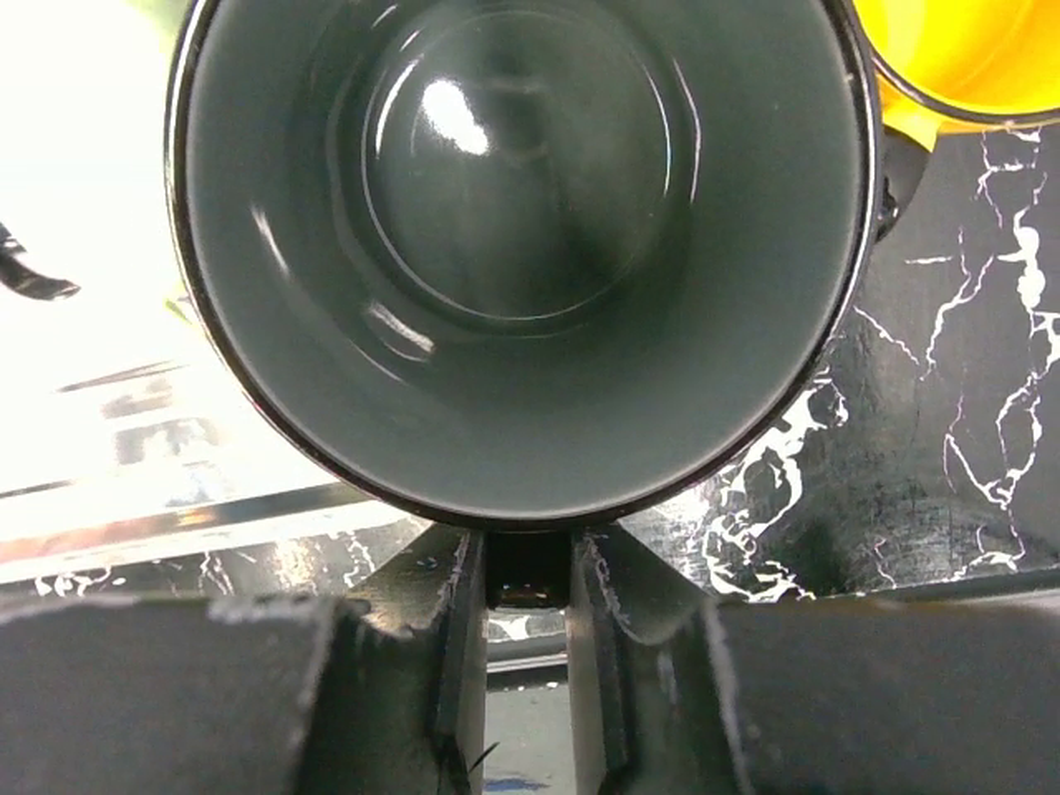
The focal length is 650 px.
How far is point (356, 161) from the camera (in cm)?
13.0
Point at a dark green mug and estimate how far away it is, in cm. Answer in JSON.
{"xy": [520, 255], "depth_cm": 14.6}
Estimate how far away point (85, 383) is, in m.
0.292
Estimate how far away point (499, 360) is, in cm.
13.8
